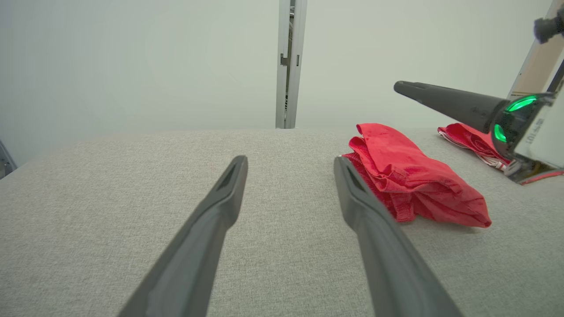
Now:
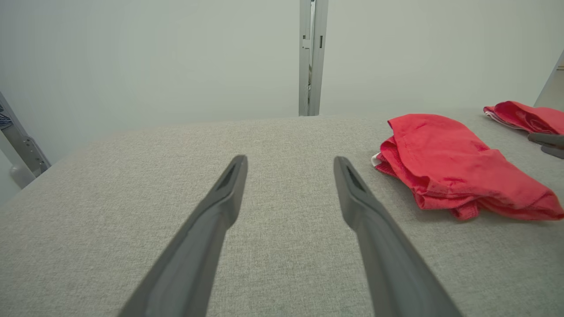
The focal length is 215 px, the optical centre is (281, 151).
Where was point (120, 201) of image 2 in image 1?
[88, 202]
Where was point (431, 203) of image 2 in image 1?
hidden
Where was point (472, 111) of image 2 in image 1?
[428, 130]
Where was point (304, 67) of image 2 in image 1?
[281, 85]
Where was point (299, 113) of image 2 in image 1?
[275, 128]
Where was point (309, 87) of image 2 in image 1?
[286, 105]
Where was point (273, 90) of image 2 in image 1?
[252, 102]
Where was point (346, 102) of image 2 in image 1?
[320, 117]
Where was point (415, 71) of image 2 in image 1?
[383, 92]
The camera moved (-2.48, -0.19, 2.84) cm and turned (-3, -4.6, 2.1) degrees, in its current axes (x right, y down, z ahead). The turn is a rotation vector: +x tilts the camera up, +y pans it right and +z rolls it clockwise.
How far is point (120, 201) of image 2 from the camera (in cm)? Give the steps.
In image 1: (88, 202)
Lens distortion: too large to triangulate
Depth ~ 25.8 cm
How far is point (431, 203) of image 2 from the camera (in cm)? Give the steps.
In image 1: hidden, so can't triangulate
Depth ~ 20.4 cm
